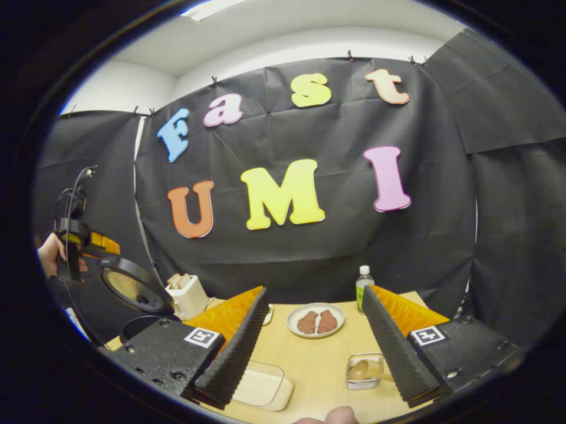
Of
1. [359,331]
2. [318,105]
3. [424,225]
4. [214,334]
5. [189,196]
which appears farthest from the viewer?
[189,196]

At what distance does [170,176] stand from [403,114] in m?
1.228

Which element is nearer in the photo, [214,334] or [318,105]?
[214,334]

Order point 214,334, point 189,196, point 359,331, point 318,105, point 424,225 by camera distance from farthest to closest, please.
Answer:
1. point 189,196
2. point 318,105
3. point 424,225
4. point 359,331
5. point 214,334

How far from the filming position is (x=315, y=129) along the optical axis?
77.3 centimetres

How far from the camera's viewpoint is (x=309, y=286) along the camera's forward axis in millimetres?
785

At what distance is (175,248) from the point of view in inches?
35.35

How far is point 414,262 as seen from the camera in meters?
0.667

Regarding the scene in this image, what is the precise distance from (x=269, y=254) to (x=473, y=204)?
101.2 centimetres

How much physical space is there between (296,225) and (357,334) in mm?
536

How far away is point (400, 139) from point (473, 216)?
550 mm

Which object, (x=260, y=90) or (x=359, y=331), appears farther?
(x=260, y=90)

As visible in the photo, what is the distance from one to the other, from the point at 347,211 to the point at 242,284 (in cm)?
62.7

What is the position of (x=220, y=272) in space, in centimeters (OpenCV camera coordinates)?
(-31.9, 33.8, 87.0)

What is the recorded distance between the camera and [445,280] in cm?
60.7

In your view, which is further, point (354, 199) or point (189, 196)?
point (189, 196)

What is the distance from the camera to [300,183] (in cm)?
79.7

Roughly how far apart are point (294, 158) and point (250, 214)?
338 millimetres

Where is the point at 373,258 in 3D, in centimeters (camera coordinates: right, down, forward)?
(37.9, 22.5, 71.9)

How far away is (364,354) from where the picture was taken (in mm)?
332

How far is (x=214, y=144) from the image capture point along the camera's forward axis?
85.8 cm

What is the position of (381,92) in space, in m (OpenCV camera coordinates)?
(0.460, -0.697, 0.681)

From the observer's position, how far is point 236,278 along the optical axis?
85.7 cm
